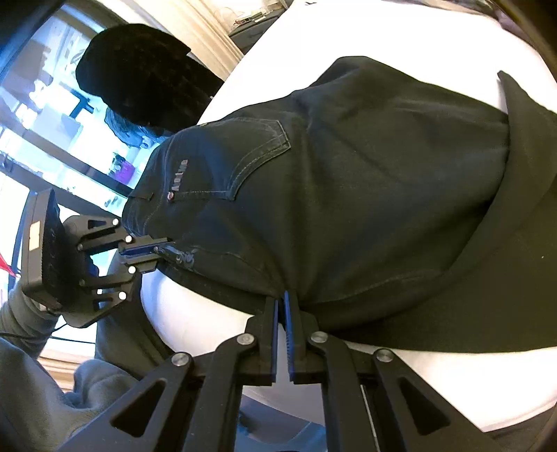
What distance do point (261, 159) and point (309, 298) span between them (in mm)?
107

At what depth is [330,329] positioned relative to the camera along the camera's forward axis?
112mm

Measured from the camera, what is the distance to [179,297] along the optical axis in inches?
6.88

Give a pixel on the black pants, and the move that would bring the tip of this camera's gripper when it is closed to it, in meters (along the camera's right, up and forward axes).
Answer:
[348, 194], offset (0.043, 0.063, -0.004)

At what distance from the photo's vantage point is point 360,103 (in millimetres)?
150

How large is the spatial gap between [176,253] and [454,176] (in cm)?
21.6

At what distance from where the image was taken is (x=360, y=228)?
0.115 meters

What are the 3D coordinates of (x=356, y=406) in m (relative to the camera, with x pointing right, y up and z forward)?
(0.022, -0.046, 0.042)

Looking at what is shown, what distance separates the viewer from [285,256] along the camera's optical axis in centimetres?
13.3

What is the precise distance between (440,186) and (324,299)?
9.8 centimetres

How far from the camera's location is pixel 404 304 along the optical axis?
9.5 centimetres

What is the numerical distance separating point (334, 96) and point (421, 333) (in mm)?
193

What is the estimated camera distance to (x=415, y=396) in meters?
0.043

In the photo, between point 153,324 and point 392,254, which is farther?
point 153,324

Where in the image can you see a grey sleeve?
(38, 375)

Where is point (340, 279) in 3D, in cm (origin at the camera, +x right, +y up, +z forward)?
(3.5, -2.3, 11.5)

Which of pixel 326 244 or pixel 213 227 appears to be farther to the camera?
pixel 213 227

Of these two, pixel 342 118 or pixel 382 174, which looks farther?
pixel 342 118

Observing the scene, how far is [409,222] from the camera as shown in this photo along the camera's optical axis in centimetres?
10.0

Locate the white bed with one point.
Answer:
[452,382]
